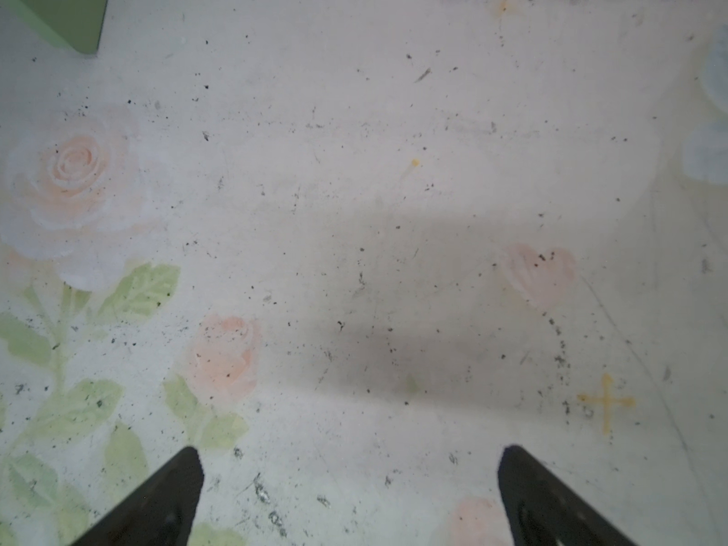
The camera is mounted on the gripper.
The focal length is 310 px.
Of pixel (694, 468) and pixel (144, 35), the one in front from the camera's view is pixel (694, 468).
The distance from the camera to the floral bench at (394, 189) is 176 mm.
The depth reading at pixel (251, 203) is 179 mm.
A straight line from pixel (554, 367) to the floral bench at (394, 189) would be 121 mm long.
